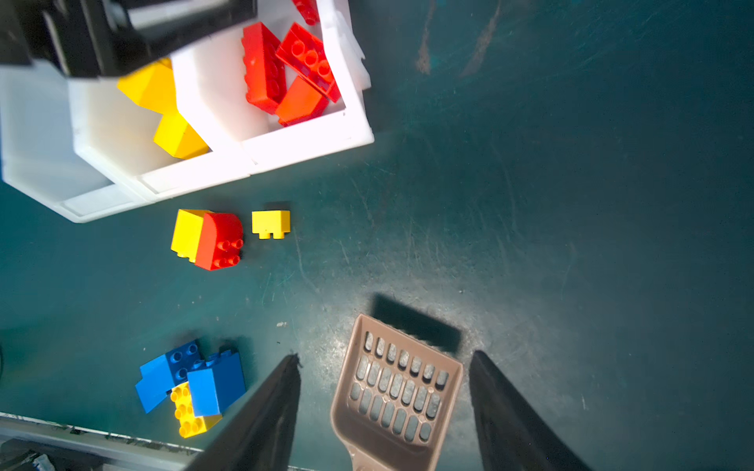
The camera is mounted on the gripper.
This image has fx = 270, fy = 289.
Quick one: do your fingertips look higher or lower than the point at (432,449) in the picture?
higher
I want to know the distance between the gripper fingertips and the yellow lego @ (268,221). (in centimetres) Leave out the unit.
19.1
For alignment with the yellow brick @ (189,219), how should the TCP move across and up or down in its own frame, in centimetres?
17.8 to the left and 2.6 down
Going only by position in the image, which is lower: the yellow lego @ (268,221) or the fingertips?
the fingertips
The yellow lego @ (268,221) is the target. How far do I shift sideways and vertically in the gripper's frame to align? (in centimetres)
10.0 to the left and 2.5 down
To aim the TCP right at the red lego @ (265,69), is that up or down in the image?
up
